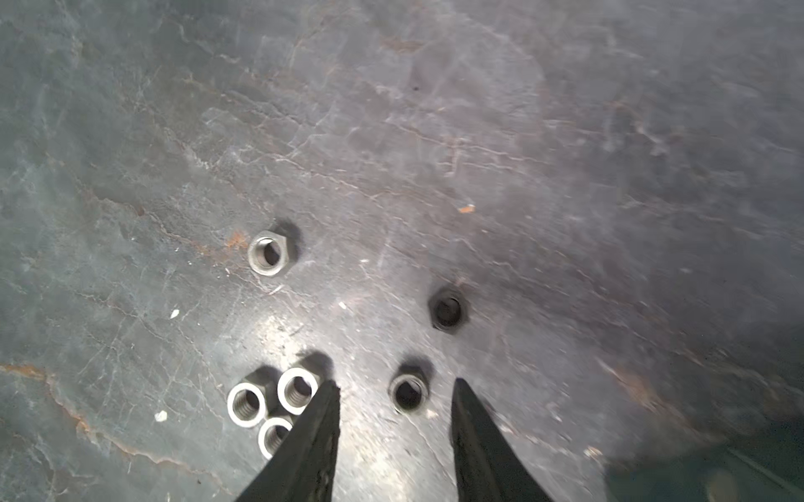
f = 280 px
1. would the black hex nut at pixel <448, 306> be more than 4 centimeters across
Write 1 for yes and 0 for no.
0
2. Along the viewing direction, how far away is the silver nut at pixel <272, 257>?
17.2 centimeters.
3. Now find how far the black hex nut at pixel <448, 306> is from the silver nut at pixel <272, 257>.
10.9 centimeters.
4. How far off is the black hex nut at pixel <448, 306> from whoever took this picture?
15.7 centimeters.
